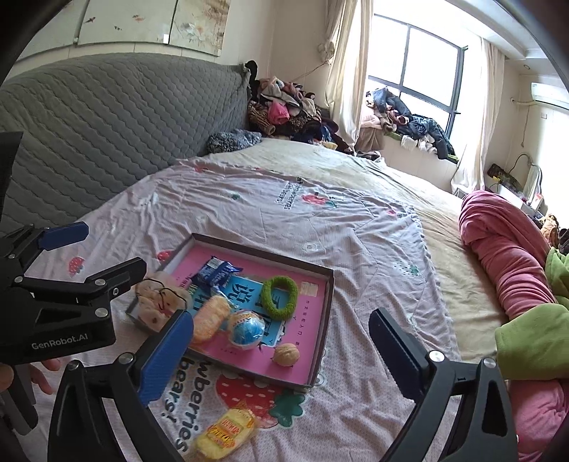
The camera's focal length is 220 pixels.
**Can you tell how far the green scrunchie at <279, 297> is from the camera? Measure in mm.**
Roughly 378 mm

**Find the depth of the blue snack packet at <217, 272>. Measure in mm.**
Roughly 373 mm

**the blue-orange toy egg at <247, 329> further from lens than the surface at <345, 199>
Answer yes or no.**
No

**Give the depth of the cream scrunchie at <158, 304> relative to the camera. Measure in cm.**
Roughly 29.2 cm

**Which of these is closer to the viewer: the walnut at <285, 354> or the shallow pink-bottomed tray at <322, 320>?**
The walnut

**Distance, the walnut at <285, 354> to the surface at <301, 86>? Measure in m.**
Roughly 2.554 m

